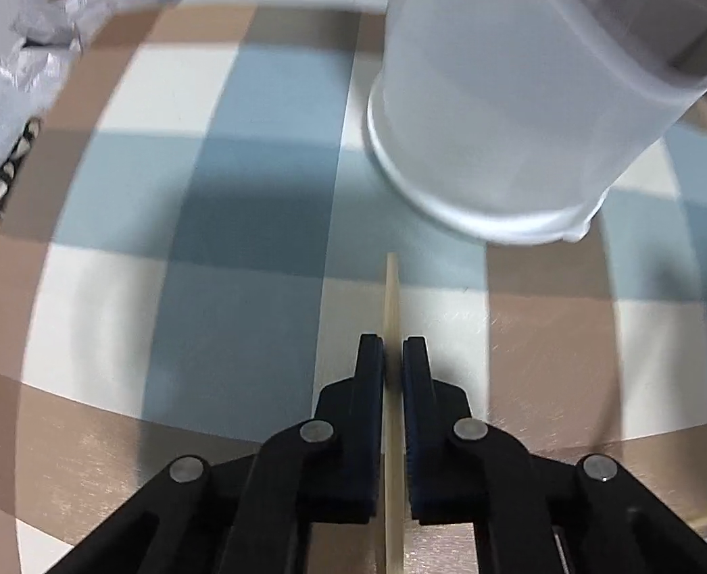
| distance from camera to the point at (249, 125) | 17.7 cm |
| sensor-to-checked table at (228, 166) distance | 16.9 cm |
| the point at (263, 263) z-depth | 15.8 cm |
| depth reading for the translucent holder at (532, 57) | 7.5 cm |
